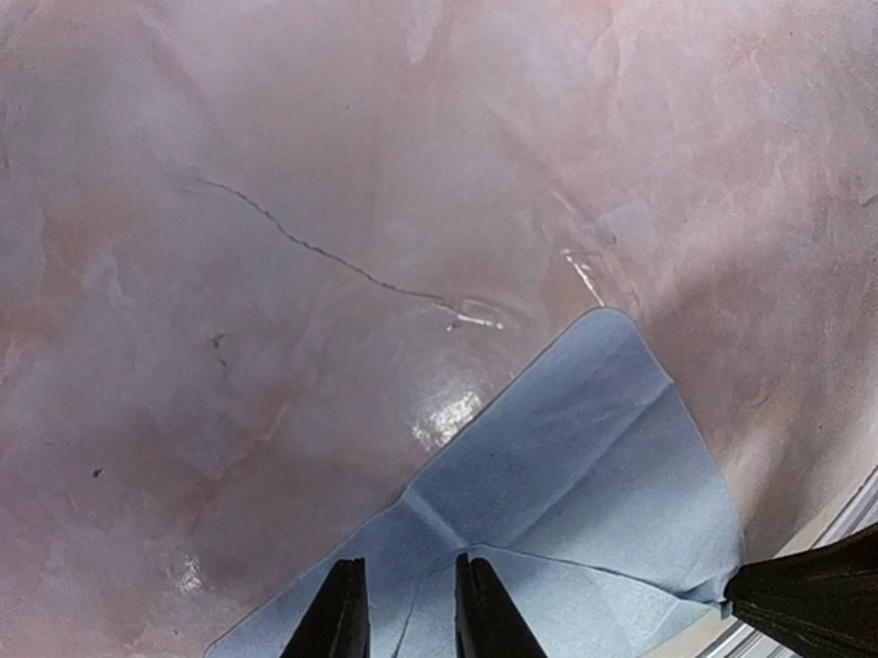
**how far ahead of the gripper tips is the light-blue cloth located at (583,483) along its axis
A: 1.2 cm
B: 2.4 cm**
B: 2.4 cm

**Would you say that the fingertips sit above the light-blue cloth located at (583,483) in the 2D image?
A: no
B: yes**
A: no

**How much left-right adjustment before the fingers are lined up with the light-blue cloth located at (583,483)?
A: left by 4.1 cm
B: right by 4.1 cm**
B: right by 4.1 cm

